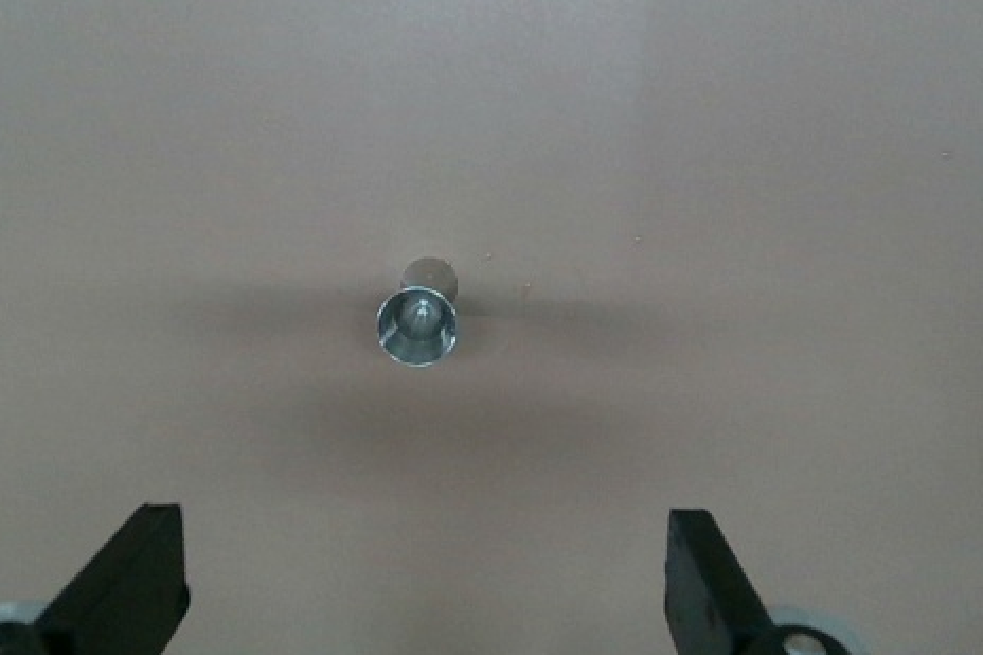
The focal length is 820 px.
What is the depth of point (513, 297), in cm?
59.9
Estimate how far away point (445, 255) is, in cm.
59.4
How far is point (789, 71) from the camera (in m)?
0.578
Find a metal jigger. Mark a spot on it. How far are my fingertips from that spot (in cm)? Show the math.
Where the fingertips would meet: at (431, 520), depth ≈ 16.4 cm
Metal jigger: at (416, 323), depth ≈ 49.7 cm
Ahead = object depth - fingertip depth = 49.7 - 16.4 = 33.3 cm
Right of the fingertips ≈ -3.0 cm
Down from the fingertips ≈ 0.6 cm
Distance = √(ahead² + right² + down²) = √(33.3² + (-3.0)² + 0.6²) = 33.4 cm
